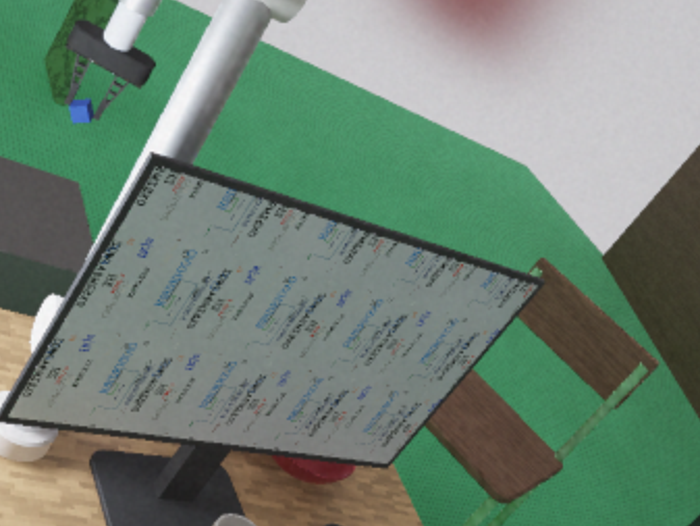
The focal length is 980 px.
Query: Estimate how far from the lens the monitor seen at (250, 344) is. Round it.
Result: Approx. 114 centimetres
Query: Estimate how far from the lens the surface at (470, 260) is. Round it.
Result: Approx. 120 centimetres
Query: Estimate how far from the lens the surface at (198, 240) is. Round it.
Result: Approx. 100 centimetres
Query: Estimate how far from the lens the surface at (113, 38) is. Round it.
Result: Approx. 137 centimetres
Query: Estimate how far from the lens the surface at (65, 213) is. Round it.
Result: Approx. 276 centimetres
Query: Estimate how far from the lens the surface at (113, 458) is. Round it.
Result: Approx. 128 centimetres
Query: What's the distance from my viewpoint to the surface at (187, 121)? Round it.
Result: Approx. 104 centimetres
